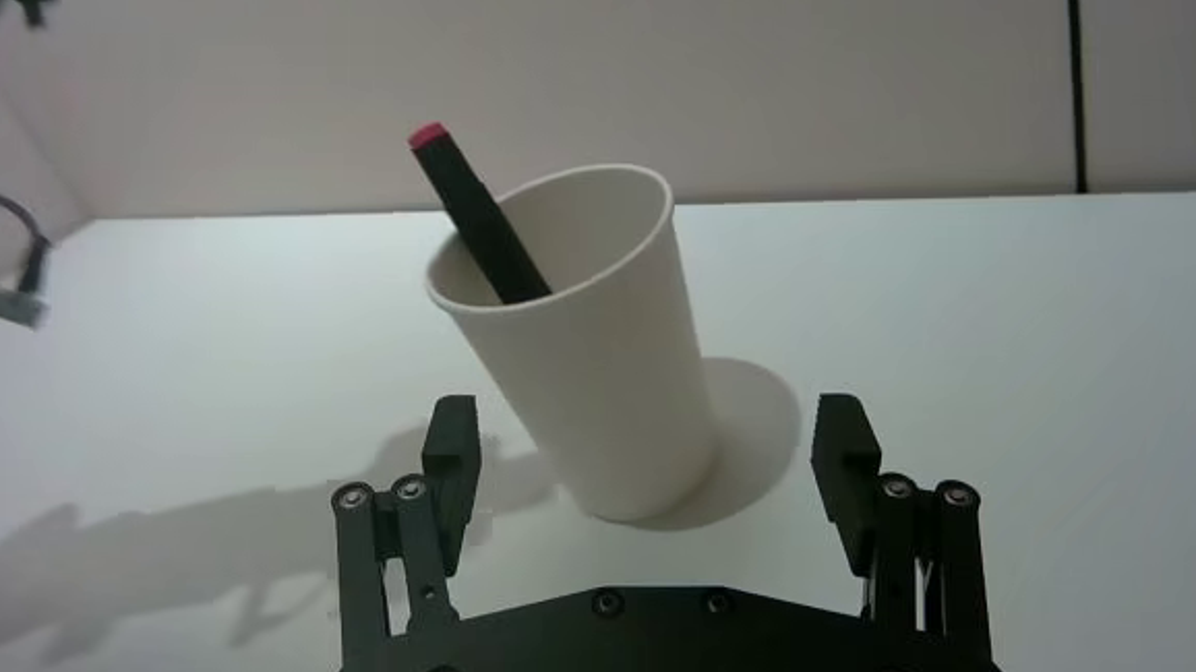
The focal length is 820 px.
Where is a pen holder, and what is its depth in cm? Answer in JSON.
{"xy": [582, 344], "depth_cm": 24.9}
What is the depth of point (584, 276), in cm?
32.5
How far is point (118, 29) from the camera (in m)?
0.681
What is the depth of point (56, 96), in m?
0.797
